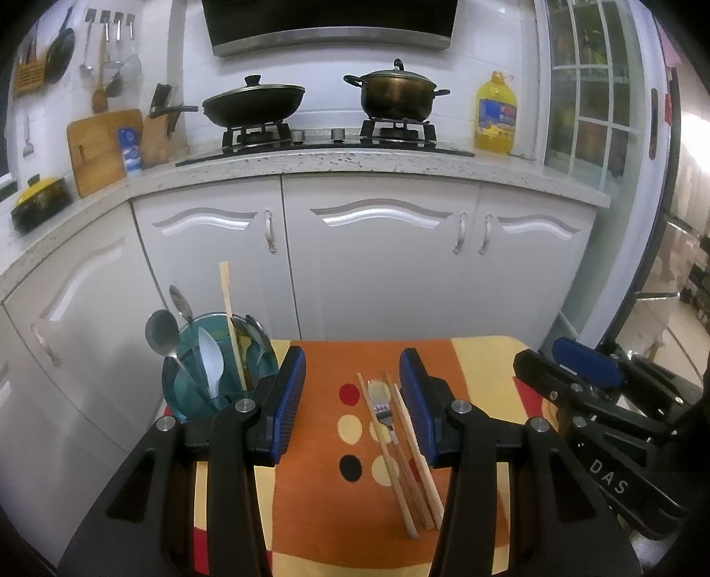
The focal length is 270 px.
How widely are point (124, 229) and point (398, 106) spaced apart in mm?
824

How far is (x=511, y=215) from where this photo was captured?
0.580m

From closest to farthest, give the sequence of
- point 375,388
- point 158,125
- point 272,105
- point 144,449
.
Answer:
point 144,449
point 375,388
point 272,105
point 158,125

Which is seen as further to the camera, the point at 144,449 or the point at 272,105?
the point at 272,105

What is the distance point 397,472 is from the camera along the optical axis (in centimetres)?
25.5

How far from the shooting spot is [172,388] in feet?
0.694

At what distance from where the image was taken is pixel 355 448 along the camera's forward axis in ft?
0.935

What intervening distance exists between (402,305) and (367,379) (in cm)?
39.2

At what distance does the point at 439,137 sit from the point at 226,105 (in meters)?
0.819

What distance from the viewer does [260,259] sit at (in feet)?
2.148

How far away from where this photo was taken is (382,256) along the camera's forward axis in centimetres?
65.2

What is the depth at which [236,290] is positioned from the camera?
2.333ft

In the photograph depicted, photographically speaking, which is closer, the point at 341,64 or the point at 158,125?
the point at 158,125

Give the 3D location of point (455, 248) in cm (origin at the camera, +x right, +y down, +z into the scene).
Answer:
(25.9, -10.3, 63.4)

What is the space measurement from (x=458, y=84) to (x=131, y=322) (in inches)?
55.83

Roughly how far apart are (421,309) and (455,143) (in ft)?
2.440

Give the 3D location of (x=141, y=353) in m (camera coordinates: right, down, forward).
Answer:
(-0.611, 0.182, 0.610)

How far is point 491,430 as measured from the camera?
0.213 ft

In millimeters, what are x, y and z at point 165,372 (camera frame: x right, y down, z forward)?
(-180, 79, 213)

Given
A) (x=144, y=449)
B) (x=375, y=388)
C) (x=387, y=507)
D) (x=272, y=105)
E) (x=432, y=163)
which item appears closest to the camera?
(x=144, y=449)

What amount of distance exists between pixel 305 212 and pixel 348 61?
753mm

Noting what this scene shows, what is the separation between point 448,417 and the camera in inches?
2.95

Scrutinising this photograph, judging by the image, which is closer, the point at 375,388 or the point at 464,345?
the point at 375,388
